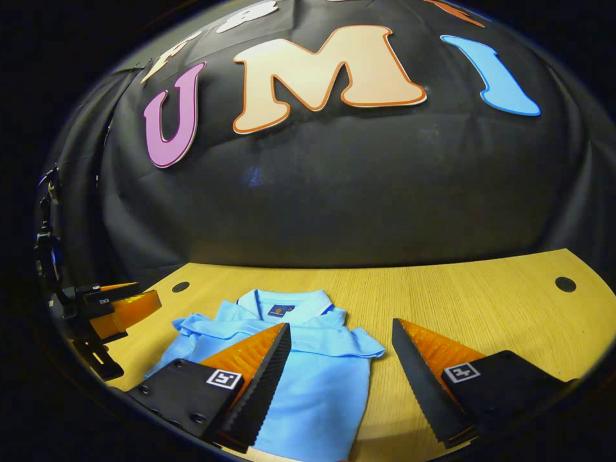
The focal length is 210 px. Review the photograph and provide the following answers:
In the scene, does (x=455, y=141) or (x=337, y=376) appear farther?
(x=455, y=141)

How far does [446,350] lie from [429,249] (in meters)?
0.31

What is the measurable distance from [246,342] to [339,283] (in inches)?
10.72

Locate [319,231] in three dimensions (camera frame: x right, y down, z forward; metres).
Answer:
(0.022, 0.001, 0.393)

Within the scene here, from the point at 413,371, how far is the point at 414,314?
189 millimetres

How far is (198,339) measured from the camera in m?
0.25

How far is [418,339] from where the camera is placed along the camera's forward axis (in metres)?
0.10

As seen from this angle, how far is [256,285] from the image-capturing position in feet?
1.35

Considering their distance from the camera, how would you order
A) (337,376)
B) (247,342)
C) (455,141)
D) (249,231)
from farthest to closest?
(249,231) > (455,141) > (337,376) > (247,342)

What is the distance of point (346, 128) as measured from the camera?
12.03 inches

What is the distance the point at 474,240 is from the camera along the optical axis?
0.30m

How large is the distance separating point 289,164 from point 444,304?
36.8 cm

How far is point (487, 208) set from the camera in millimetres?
272

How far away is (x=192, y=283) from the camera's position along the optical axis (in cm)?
46.0

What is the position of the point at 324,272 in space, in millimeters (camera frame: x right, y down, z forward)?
(32, 95, 410)

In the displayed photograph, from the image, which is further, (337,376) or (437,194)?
(437,194)

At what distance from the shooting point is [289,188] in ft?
1.23
